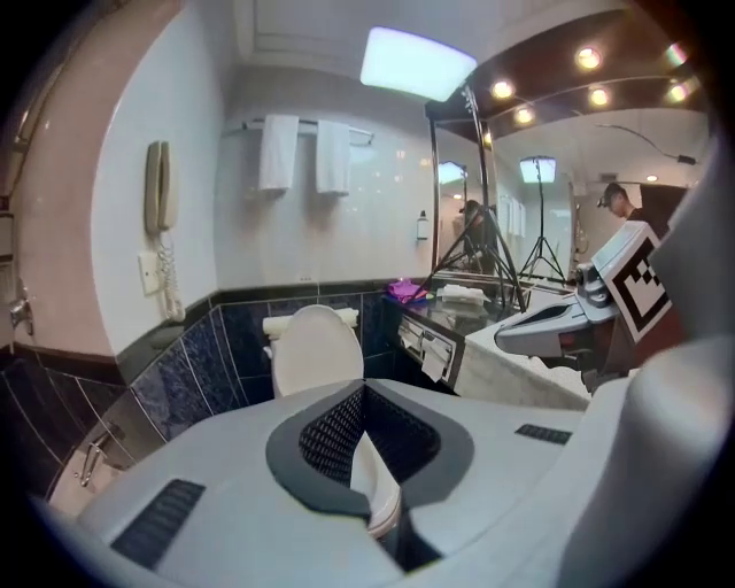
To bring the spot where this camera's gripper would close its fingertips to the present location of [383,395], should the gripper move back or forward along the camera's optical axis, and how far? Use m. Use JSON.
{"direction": "back", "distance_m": 0.026}

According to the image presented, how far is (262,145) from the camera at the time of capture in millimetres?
520

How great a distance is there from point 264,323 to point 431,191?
45.72 inches

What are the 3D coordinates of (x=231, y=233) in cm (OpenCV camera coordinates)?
(-56.0, -24.8, 62.0)

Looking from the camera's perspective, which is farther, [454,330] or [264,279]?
[264,279]

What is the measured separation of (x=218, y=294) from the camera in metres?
0.634

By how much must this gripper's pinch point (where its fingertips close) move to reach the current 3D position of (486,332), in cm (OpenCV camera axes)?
(40.2, 8.3, 38.5)

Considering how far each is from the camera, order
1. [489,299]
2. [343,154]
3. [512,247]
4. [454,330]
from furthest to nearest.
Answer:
1. [512,247]
2. [489,299]
3. [343,154]
4. [454,330]

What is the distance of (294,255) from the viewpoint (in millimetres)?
744

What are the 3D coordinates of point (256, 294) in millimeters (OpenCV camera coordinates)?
(-477, 14, 713)

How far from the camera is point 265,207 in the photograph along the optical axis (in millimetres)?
651

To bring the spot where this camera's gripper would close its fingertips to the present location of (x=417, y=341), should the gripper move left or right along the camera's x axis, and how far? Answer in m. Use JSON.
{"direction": "right", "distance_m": 0.226}

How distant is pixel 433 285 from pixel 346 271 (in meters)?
0.571

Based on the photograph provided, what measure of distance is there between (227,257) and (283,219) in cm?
29.4

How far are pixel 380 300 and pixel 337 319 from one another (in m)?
0.355

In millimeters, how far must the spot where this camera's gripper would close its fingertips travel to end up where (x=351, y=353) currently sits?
622

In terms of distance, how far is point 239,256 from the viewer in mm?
654

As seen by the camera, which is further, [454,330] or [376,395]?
[454,330]

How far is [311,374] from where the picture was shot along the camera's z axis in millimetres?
636

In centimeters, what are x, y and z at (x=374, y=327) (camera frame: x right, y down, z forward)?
(7.2, 21.1, 98.5)

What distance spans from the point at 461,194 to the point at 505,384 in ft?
3.752

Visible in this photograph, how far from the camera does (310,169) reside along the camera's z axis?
0.680 metres

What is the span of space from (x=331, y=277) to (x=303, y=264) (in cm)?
14.4

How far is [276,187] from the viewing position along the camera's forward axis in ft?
1.872

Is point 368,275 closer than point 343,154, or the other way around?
point 343,154

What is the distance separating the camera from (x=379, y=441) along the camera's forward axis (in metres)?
0.085

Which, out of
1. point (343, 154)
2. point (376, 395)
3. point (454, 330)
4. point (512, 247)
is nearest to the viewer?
point (376, 395)
